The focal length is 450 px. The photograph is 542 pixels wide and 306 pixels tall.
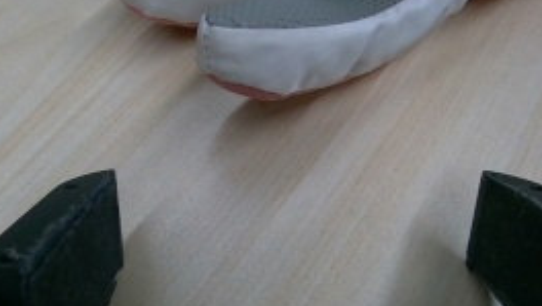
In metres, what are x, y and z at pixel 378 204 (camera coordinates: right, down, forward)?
(0.027, 0.013, 0.111)

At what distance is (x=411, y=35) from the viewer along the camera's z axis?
0.114 metres

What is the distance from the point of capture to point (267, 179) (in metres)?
0.114

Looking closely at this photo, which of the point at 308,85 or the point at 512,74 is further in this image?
the point at 512,74

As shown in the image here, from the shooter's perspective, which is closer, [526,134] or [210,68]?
[210,68]

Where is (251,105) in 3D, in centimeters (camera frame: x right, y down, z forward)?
(-0.6, -1.3, 12.5)

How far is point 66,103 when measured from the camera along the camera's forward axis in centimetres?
12.3

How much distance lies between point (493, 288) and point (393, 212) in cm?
2.8

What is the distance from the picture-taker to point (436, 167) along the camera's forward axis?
0.117 metres

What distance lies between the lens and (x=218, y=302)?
98 millimetres

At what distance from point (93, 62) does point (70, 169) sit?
3.6 centimetres

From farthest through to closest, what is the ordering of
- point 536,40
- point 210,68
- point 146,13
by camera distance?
point 536,40, point 146,13, point 210,68

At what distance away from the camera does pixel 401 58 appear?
0.135m

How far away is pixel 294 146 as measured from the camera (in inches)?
4.67

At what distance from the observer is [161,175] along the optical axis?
0.371 feet

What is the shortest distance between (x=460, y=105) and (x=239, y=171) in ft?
0.214

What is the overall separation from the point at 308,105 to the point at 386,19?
0.031 m

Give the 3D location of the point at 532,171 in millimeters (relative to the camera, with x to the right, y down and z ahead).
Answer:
(68, 5, 117)

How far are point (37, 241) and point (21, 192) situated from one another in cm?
5.5

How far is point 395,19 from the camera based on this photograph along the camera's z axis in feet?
0.352

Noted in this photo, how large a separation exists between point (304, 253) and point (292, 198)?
0.014m

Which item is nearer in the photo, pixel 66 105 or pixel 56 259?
pixel 56 259

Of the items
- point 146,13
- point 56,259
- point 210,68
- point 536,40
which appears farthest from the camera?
point 536,40
